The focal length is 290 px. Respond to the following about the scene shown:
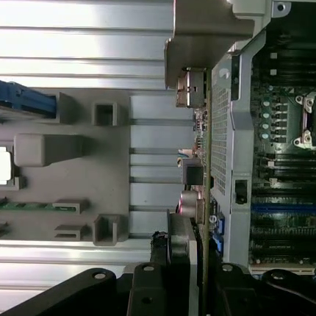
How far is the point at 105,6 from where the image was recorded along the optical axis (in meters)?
0.385

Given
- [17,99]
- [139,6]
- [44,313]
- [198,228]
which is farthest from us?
[139,6]

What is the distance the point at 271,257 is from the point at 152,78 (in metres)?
0.289

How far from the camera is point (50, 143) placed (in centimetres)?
26.9

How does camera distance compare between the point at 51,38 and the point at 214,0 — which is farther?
the point at 51,38

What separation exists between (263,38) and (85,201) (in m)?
0.292

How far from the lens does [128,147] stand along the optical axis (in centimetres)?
39.1

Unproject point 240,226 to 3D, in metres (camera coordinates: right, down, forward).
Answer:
(0.066, 0.055, 0.229)

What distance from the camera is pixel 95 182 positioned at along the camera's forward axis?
396 mm

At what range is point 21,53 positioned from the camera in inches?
15.55

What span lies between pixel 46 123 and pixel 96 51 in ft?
0.386

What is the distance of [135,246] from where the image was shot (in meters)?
0.404

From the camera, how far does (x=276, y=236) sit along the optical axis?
379mm

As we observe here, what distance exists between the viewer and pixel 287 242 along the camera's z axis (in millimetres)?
378

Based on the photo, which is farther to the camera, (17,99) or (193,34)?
(17,99)

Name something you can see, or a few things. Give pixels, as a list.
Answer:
- gpu [205, 192]

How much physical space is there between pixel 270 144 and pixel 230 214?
0.586 feet

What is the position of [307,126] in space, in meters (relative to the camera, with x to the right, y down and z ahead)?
(0.193, -0.040, 0.364)
